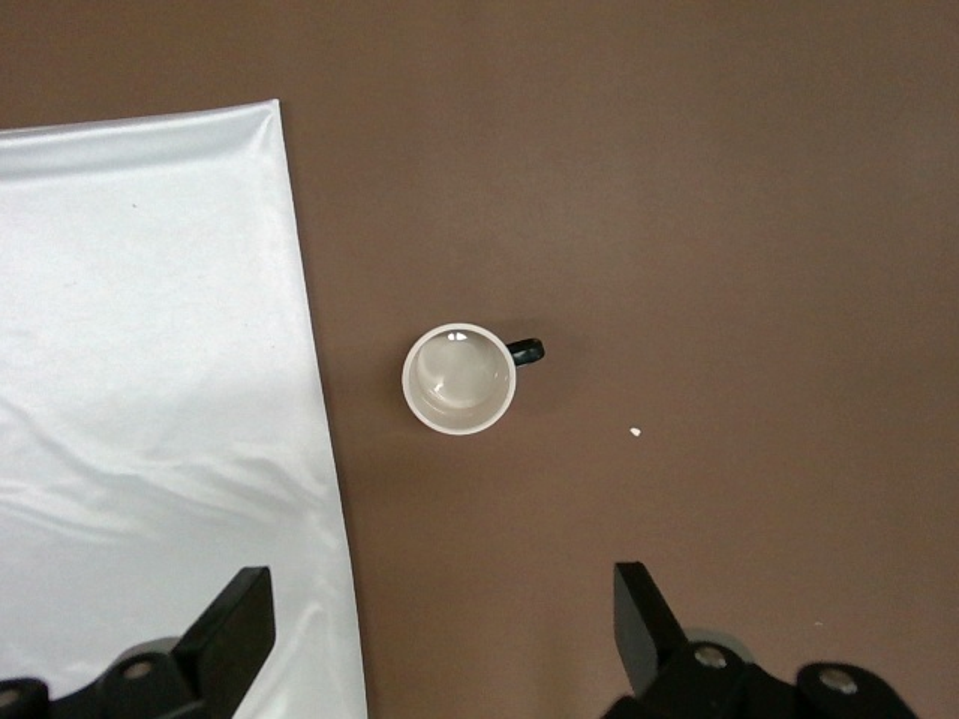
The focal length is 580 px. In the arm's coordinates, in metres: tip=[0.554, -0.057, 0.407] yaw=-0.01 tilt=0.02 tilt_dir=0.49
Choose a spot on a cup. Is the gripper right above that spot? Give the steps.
Cup: pixel (457, 367)
Spot straight below the gripper: (462, 377)
Gap right in the picture ≈ -0.004 m
Gap up in the picture ≈ 0.010 m
Picture right, in the arm's axes = (cos(yaw), sin(yaw)) = (cos(-0.01), sin(-0.01)) = (1.000, -0.010)
Picture up, in the arm's axes = (-sin(yaw), cos(yaw)) = (0.010, 1.000)
Move = gap right × picture right + gap up × picture up = -0.004 × (1.000, -0.010) + 0.010 × (0.010, 1.000) = (-0.004, 0.010) m
Target = tip + move = (0.554, -0.057) + (-0.004, 0.010) = (0.550, -0.047) m
Length of the move = √((-0.004)² + 0.010²) = 0.011 m
Lined up (within 0.02 m)? 0.011 < 0.02, so yes
